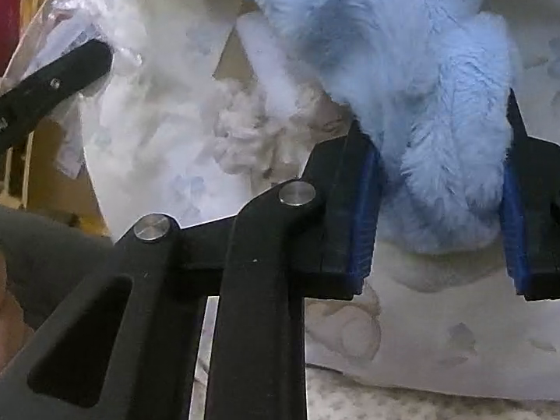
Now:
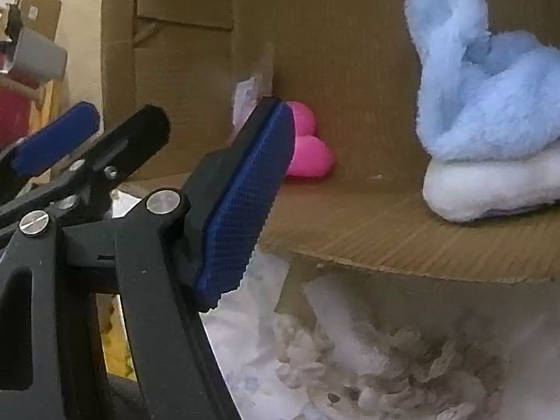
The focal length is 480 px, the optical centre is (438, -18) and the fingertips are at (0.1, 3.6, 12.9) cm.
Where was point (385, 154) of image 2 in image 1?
out of view
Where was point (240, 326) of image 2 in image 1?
[186, 116]
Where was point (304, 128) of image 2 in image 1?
out of view
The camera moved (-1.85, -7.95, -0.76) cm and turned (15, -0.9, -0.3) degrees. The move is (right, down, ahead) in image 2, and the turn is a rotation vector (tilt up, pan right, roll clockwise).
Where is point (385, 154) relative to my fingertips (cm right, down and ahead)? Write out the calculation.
In image 1: out of view, so can't triangulate
Depth ≈ 24.2 cm
Right of the camera ≈ -2.9 cm
Down from the camera ≈ 9.1 cm
From the fingertips = (right, down, depth) - fingertips = (-2.9, 9.1, 24.2) - (0.1, 3.6, 12.9) = (-3.0, 5.5, 11.3) cm
Between the fingers? no
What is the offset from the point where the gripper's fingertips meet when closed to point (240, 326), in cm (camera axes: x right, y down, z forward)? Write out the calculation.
In image 1: (186, 116)
Lens distortion: too large to triangulate
Depth ≈ 22.9 cm
Right of the camera ≈ -12.7 cm
Down from the camera ≈ 22.0 cm
From the fingertips = (right, down, depth) - fingertips = (-12.7, 22.0, 22.9) - (0.1, 3.6, 12.9) = (-12.8, 18.4, 10.0) cm
Between the fingers? no
